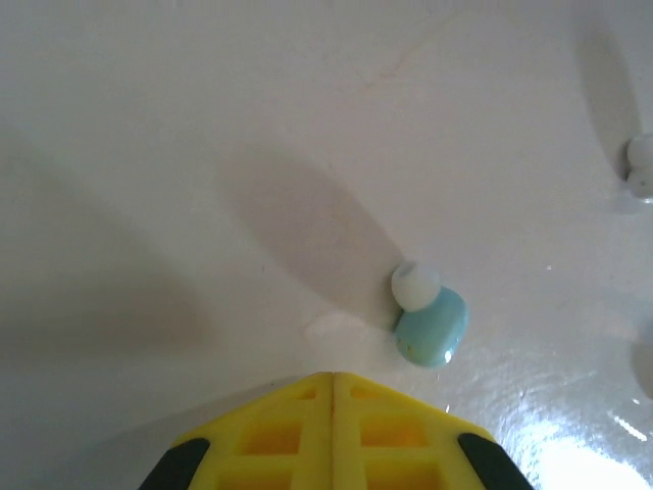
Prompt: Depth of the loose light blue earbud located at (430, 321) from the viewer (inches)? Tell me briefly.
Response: About 3.9 inches.

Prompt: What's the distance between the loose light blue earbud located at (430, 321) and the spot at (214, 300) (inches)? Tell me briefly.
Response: Looks like 2.0 inches.

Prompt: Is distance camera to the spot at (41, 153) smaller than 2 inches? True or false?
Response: false

